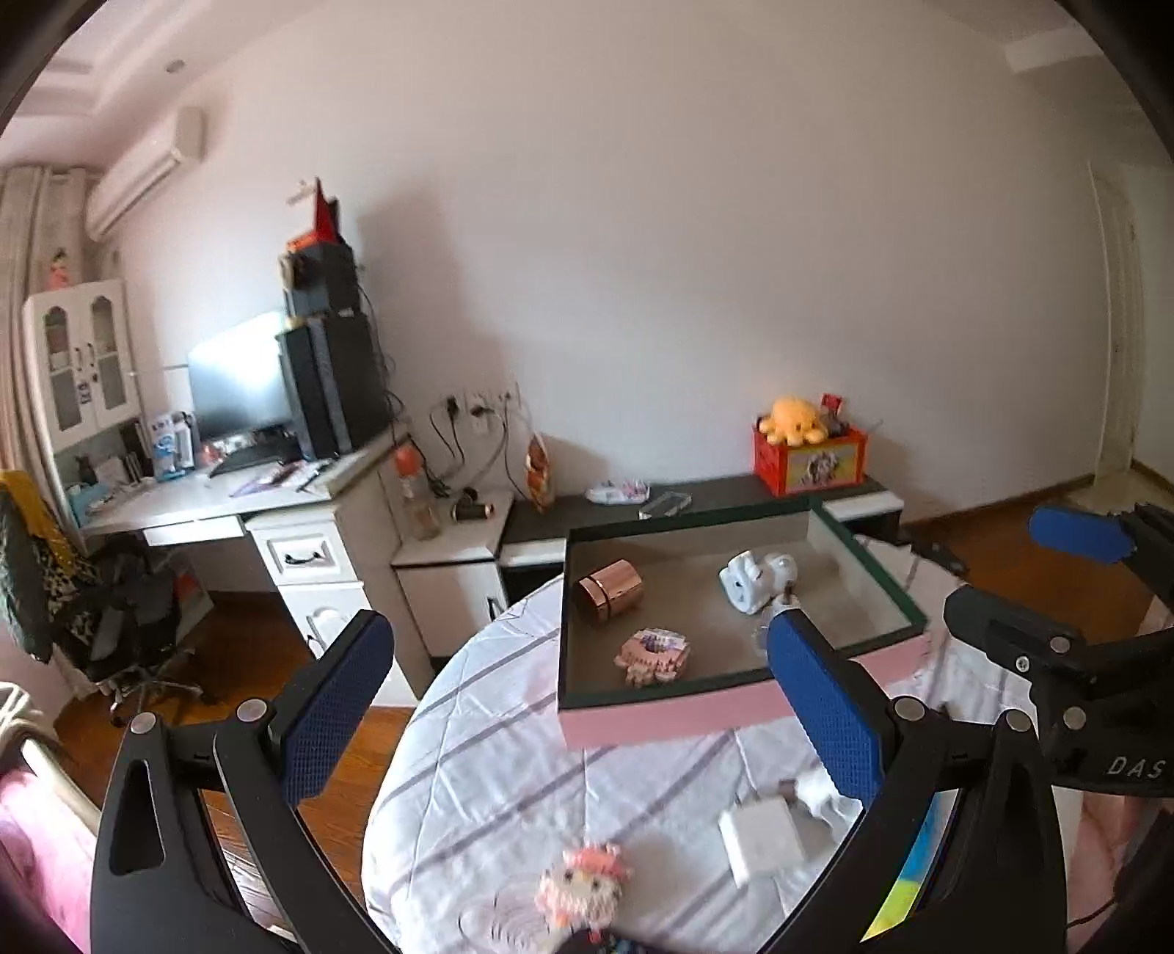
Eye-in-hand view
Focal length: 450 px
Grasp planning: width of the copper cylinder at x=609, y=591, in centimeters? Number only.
4.3

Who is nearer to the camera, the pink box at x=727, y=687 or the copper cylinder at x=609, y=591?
pink box

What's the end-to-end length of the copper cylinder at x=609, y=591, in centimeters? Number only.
6.1

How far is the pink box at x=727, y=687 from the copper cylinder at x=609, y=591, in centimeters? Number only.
15.1

